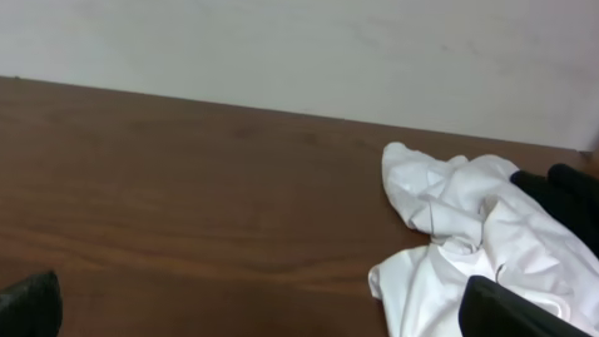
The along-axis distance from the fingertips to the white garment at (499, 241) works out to 22 cm.
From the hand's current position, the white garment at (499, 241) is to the right.
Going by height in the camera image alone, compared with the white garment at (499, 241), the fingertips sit lower.
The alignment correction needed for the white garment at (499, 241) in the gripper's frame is 21 cm to the right and 14 cm down.
